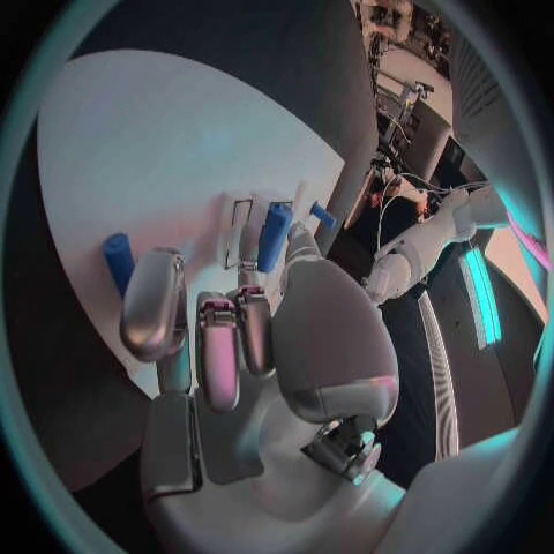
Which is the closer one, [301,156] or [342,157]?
[301,156]

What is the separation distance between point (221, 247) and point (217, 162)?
0.206ft

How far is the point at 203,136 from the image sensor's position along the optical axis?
0.07 m

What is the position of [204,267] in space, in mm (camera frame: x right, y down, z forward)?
(-62, -6, 132)

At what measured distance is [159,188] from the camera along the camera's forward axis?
0.07 m

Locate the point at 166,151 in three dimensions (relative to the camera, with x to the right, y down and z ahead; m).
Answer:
(-0.058, -0.054, 0.061)

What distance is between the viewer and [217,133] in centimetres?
7.8

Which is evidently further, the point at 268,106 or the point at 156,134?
the point at 268,106

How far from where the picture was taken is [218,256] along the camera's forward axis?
0.14 meters

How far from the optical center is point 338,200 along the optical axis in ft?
1.22

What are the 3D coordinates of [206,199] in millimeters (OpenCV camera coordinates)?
(-48, -44, 99)

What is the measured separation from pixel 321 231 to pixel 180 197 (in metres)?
0.37

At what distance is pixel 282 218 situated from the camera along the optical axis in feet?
0.45

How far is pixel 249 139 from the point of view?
98mm

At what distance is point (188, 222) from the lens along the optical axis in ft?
0.32

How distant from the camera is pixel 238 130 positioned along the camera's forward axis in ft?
0.29

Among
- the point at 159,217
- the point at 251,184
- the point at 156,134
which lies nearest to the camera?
the point at 156,134

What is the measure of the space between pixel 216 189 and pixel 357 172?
0.47m

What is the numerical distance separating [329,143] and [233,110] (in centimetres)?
17.1

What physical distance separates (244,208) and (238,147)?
0.04 metres

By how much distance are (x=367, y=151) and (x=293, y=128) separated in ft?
1.44

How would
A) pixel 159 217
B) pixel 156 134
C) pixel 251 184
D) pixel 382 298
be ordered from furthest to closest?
pixel 382 298 > pixel 251 184 > pixel 159 217 > pixel 156 134

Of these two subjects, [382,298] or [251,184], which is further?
[382,298]
